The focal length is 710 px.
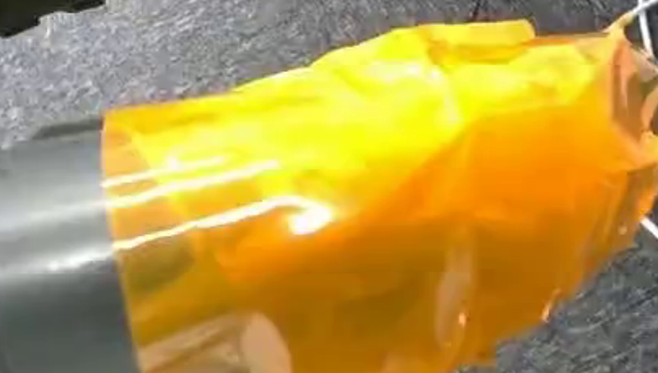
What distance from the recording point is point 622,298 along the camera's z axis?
0.735 metres

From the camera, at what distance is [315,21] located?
109.5 cm

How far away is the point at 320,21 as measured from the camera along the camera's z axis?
109.2 centimetres

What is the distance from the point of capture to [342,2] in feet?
3.586

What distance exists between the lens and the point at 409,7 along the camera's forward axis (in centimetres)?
104.3

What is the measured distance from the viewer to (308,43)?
1079mm

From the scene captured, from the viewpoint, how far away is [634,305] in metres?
0.728

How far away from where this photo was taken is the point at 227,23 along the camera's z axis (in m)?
1.156
